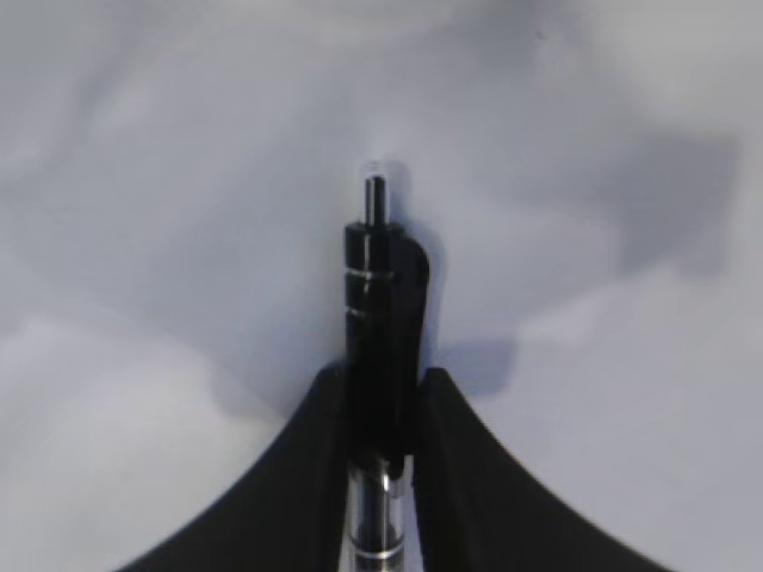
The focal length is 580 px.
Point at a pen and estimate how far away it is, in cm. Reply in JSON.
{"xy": [385, 262], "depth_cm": 10.5}
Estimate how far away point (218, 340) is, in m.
0.119
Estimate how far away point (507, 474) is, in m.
0.079
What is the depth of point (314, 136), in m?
0.111
